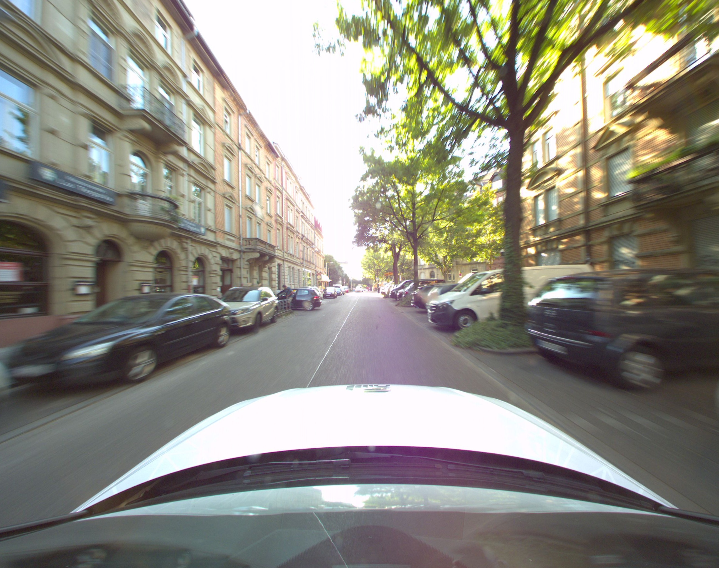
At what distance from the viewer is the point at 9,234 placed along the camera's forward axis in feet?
28.3

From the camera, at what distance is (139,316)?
6.12 m

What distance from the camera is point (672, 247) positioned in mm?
9247

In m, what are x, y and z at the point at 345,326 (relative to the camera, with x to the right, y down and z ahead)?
(-0.73, 1.62, 10.15)

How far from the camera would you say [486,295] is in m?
7.74

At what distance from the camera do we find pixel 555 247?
48.3 feet

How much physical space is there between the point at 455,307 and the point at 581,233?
31.3ft

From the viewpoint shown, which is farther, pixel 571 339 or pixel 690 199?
pixel 690 199

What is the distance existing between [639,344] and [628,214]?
392 inches

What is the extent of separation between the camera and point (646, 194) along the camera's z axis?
33.1 ft

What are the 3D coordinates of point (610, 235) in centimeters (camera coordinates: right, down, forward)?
(1052, -199, 1149)

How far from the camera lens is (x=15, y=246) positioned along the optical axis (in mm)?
7786

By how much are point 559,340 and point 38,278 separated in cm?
1378

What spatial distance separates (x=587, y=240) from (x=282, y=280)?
26446 mm

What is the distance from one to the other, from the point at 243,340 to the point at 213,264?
34.0 ft

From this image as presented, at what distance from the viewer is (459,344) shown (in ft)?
21.4

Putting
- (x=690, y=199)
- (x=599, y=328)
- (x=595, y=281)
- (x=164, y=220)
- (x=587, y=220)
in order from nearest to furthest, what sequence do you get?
(x=599, y=328), (x=595, y=281), (x=690, y=199), (x=164, y=220), (x=587, y=220)

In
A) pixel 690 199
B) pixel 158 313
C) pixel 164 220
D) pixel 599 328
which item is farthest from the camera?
pixel 164 220

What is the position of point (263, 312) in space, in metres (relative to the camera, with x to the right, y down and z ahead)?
(-3.84, 1.12, 10.19)

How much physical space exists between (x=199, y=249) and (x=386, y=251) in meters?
22.8

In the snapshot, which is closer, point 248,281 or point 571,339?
point 571,339

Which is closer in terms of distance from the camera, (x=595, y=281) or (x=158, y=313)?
(x=595, y=281)

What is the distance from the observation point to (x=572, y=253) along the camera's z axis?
1357 cm
